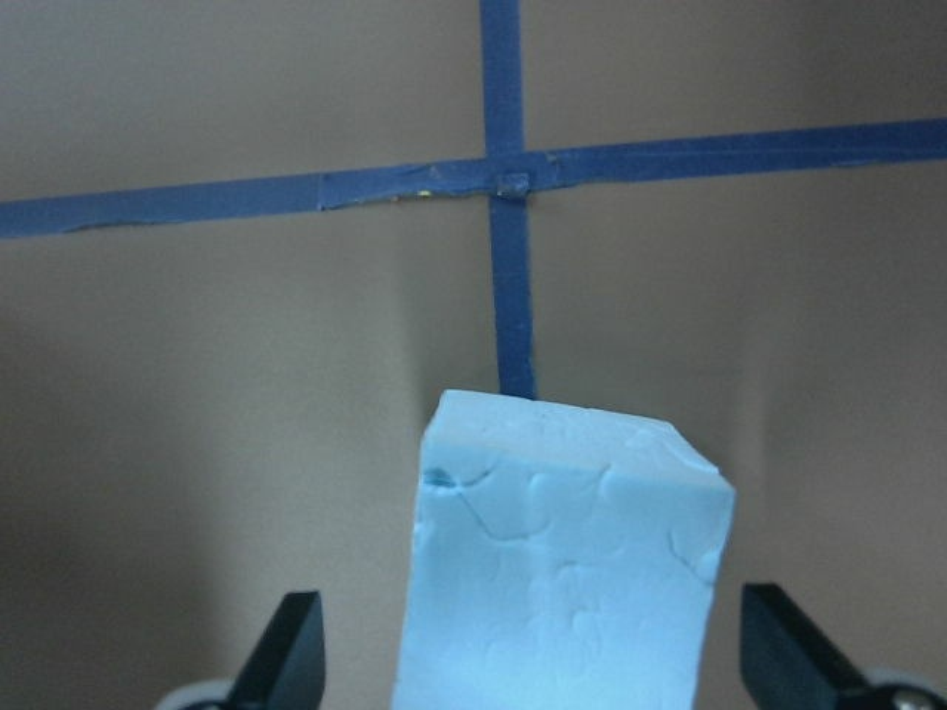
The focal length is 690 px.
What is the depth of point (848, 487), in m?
0.184
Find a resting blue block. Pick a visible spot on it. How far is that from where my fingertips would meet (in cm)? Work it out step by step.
Where the fingertips would meet: at (527, 602), depth ≈ 16.0 cm
Resting blue block: at (570, 524), depth ≈ 13.0 cm
Ahead = object depth − fingertip depth = 13.0 − 16.0 = -3.0 cm
Right of the fingertips ≈ 0.6 cm
Down from the fingertips ≈ -2.6 cm
Straight-line distance = √(ahead² + right² + down²) = √((-3.0)² + 0.6² + (-2.6)²) = 4.0 cm
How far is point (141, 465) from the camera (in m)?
0.199
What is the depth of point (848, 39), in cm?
17.0
